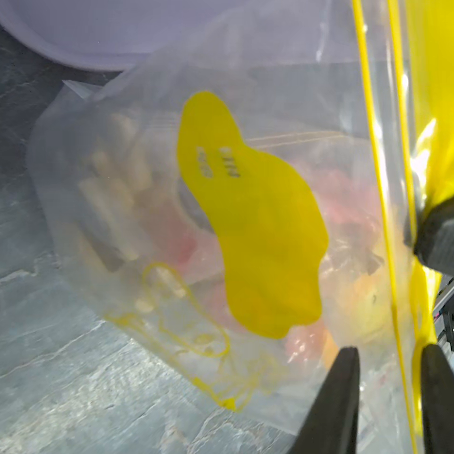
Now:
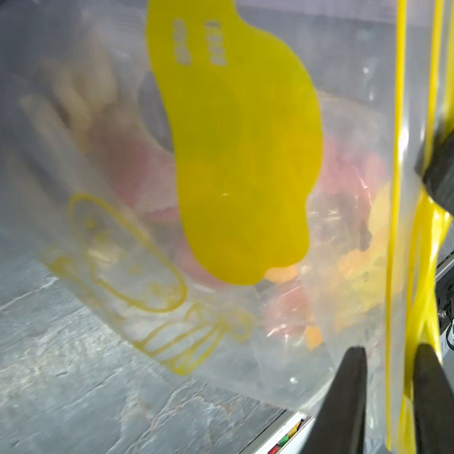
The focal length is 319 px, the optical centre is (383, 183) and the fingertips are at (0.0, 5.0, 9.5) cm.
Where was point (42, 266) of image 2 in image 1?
[91, 311]
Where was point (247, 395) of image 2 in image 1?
[272, 421]
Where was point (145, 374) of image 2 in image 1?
[180, 404]
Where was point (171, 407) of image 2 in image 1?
[204, 434]
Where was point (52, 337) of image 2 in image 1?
[101, 373]
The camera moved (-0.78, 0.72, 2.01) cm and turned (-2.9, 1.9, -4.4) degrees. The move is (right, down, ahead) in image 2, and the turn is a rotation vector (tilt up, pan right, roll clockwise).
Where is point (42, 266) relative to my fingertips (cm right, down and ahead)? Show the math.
Same point in image 1: (91, 311)
Lens distortion: small
With the camera's turn undone = (91, 311) rotated by (2.9, -1.9, 4.4) degrees = (68, 273)
Disparity in x = 68 - 42 = 26 px
Pixels from centre = 68 - 383 = -315 px
Depth = (focal length × move right - pixels from centre × move ahead) / disparity = (319 × (-0.78) - (-315) × 2.01) / 26 = (-248.82 - (-633.15)) / 26 = 384.33 / 26 = 14.8 cm
Right of the camera ≈ -15.9 cm
Down from the camera ≈ 3.6 cm
Offset = (right, down, depth) - fingertips = (-15.9, 3.6, 14.8) - (0.0, 5.0, 9.5) = (-15.9, -1.4, 5.3) cm
Between the fingers? no
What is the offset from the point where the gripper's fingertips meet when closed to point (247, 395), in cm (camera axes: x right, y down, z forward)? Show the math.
Same point in image 1: (272, 421)
Lens distortion: small
With the camera's turn undone = (272, 421) rotated by (2.9, -1.9, 4.4) degrees = (247, 390)
Disparity in y = 390 - 395 = -5 px, too small to triangulate
Depth by eye ≈ 22.7 cm
Right of the camera ≈ -9.7 cm
Down from the camera ≈ 14.1 cm
Offset = (right, down, depth) - fingertips = (-9.7, 14.1, 22.7) - (0.0, 5.0, 9.5) = (-9.7, 9.1, 13.2) cm
Between the fingers? no
